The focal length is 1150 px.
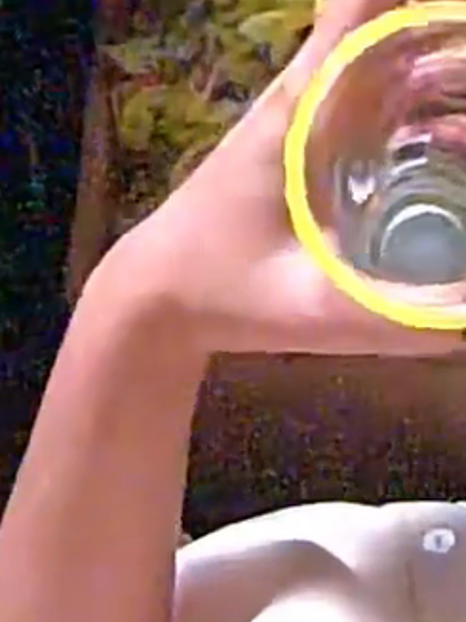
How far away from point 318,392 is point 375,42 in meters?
0.21

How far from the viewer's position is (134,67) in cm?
48.1

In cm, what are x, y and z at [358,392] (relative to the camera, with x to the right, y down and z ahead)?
(5.1, 3.3, 46.1)

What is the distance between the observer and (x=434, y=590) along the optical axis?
34.1 centimetres

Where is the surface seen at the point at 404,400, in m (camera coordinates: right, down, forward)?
(0.069, 0.037, 0.464)

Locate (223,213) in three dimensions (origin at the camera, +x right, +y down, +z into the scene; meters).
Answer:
(-0.002, -0.024, 0.293)

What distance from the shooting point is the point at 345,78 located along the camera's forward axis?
0.28 metres

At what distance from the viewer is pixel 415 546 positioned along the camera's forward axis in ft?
1.19

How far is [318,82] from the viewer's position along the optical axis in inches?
10.83

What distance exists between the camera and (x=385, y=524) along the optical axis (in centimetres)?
37.5

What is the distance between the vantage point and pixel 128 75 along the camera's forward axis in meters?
0.48

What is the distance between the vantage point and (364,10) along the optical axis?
0.28 m

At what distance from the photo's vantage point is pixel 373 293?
0.908ft
